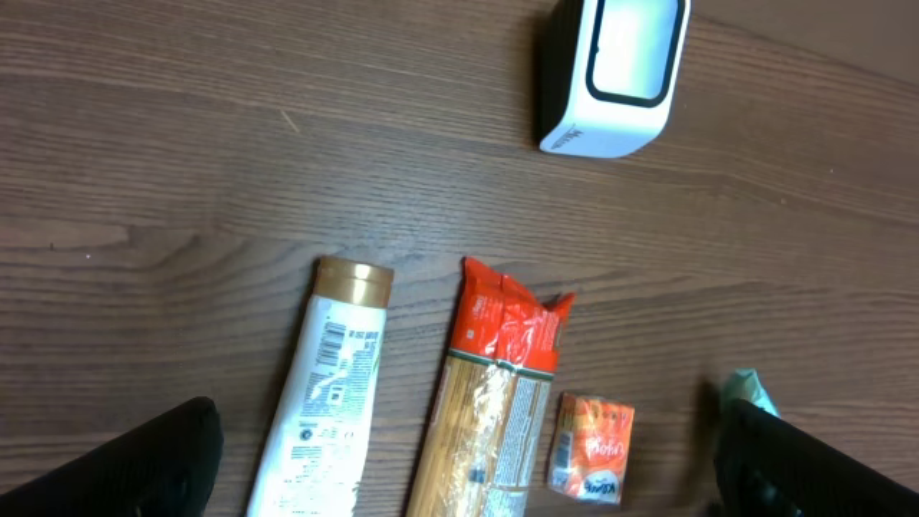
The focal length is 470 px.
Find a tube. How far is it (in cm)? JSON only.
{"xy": [313, 457], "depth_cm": 28.5}
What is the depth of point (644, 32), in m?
0.33
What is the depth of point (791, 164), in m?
0.49
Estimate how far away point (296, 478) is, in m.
0.28
